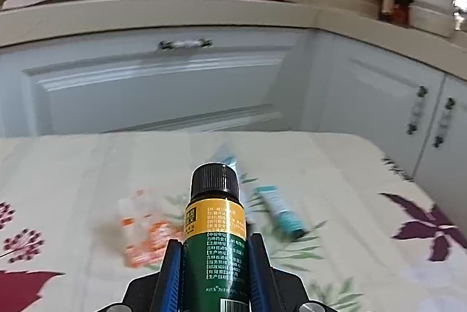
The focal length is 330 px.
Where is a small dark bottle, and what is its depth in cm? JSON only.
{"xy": [213, 295], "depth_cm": 9.5}
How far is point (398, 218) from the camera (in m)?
0.324
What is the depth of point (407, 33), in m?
0.611
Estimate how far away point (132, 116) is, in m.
0.706
